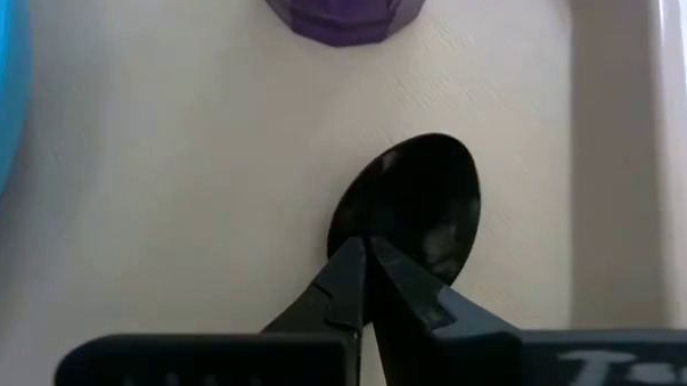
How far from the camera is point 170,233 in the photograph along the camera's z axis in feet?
0.40

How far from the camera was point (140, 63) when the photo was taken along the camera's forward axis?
0.439 feet

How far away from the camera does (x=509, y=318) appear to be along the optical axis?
0.12m

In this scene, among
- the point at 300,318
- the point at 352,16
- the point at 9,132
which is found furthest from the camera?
the point at 352,16

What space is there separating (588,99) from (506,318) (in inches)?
3.28

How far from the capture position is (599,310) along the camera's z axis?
0.380 feet

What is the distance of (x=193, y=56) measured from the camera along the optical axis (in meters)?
0.14

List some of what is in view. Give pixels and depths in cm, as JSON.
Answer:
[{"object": "dark spoon", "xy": [414, 214], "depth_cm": 11.0}]

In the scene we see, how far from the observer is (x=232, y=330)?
0.12 metres

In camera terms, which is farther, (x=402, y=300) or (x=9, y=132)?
(x=9, y=132)

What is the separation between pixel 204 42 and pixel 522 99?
122 mm

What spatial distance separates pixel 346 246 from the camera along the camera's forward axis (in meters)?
0.10

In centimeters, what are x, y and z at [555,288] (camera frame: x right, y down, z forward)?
(7.2, 3.2, 12.5)

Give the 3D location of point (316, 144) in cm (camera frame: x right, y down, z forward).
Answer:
(-1.0, -1.7, 13.2)

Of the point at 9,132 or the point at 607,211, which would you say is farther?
the point at 607,211

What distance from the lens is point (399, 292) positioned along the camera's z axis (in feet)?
0.24

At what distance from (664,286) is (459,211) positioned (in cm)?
6.7

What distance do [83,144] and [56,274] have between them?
0.04m
